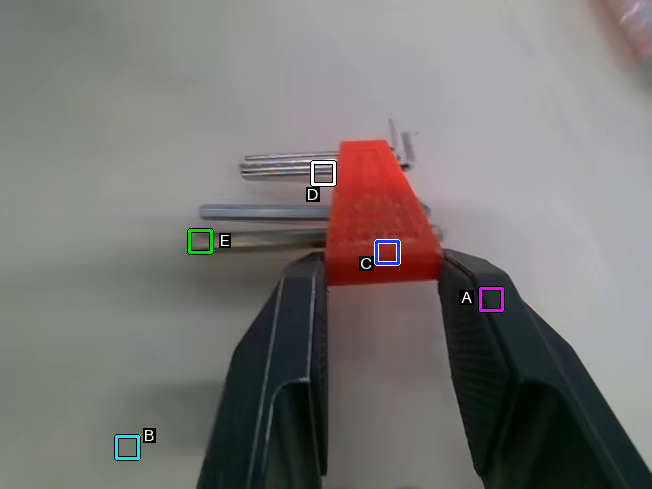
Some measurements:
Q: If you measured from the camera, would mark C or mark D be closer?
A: Mark C.
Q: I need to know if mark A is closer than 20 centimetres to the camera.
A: Yes.
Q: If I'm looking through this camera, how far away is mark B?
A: About 8.8 centimetres.
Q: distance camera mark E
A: About 10.6 centimetres.
